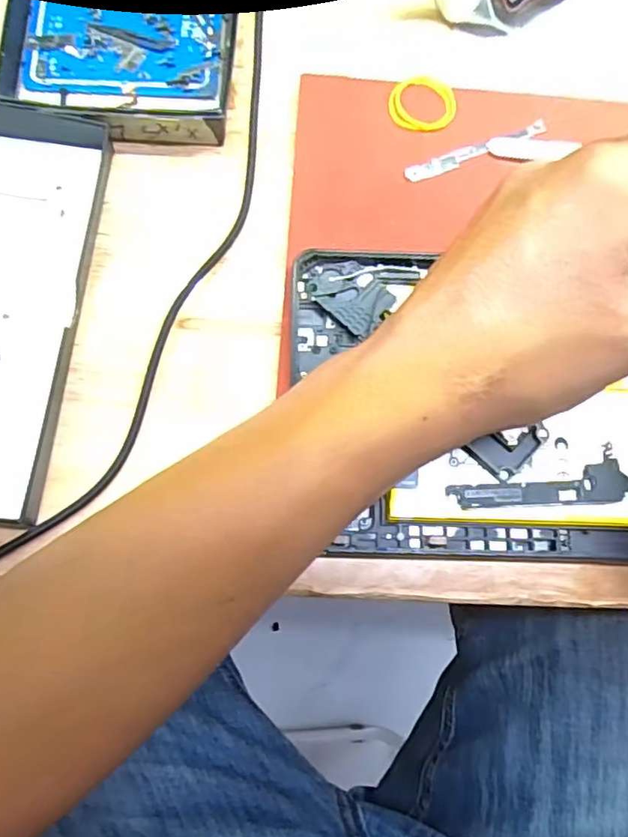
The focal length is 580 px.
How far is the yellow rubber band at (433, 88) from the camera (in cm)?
25.9
